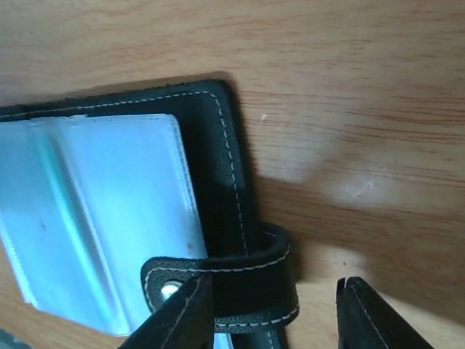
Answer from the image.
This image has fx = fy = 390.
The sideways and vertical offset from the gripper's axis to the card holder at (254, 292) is 0.5 centimeters left and 0.1 centimeters up.
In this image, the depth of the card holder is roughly 9.5 centimeters.
